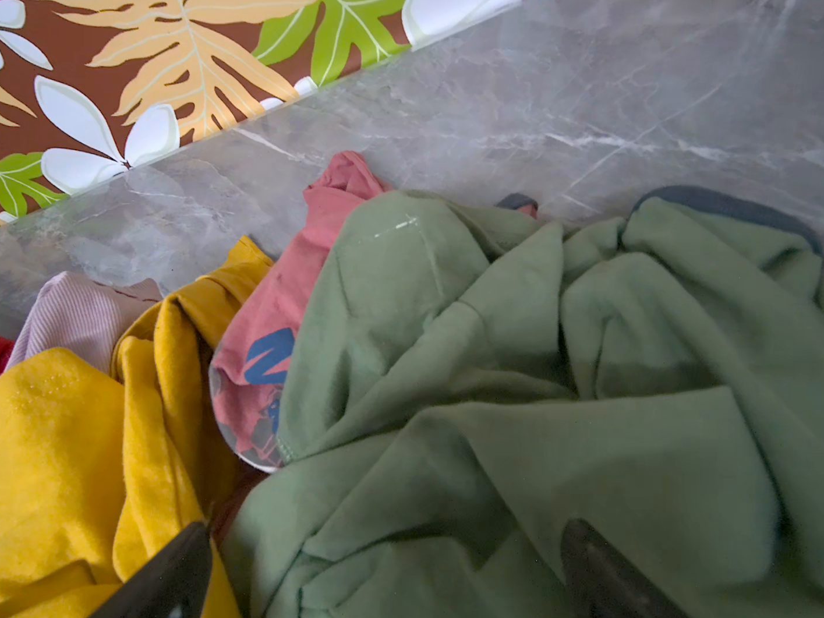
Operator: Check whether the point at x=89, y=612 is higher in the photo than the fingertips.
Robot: no
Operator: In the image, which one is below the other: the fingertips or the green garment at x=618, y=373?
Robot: the fingertips
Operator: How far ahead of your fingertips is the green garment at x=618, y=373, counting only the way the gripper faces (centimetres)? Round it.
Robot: 5
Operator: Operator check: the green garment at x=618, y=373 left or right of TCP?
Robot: right
